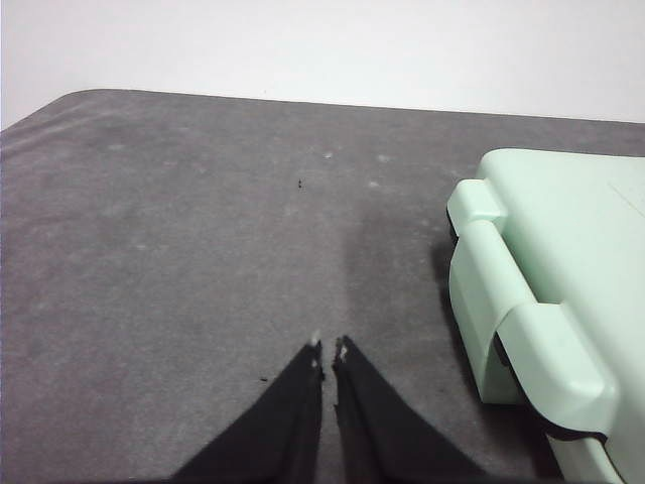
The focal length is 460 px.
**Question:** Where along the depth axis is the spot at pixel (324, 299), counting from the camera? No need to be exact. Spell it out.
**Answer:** Thirty-two centimetres

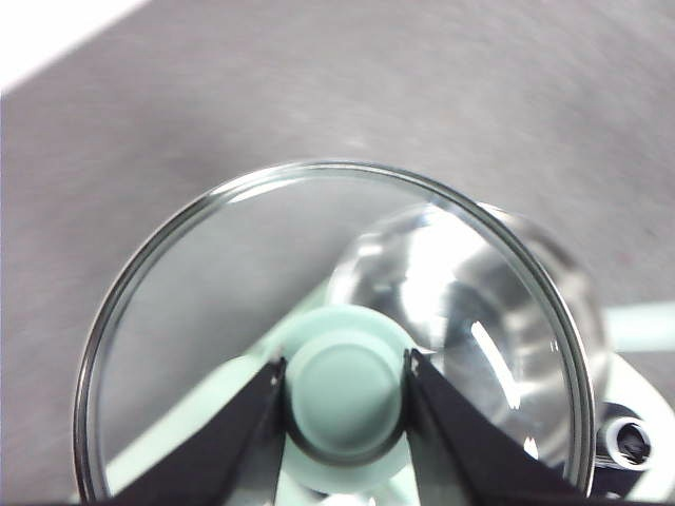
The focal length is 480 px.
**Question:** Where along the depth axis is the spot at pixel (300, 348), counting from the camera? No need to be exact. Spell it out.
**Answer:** Eleven centimetres

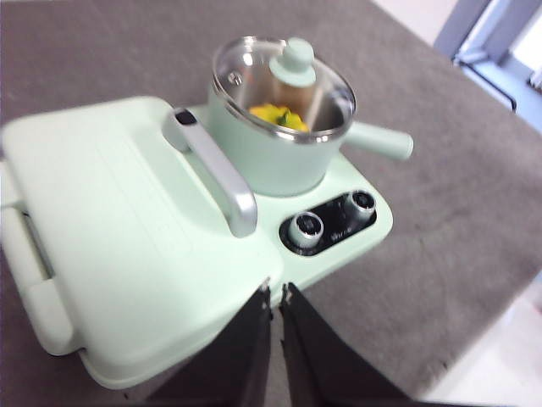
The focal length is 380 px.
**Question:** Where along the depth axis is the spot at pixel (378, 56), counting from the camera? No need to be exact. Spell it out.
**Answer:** Eighty-five centimetres

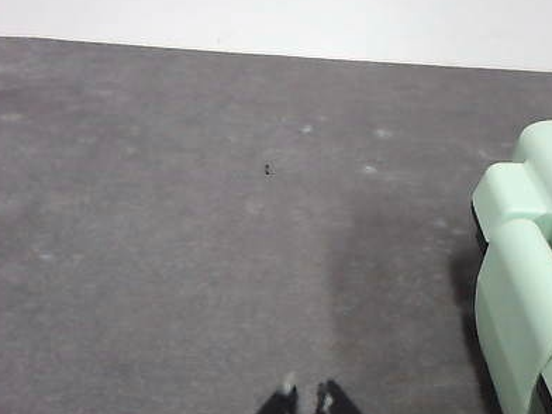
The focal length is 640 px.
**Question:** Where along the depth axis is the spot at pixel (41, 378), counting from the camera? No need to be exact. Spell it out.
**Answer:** Twenty-eight centimetres

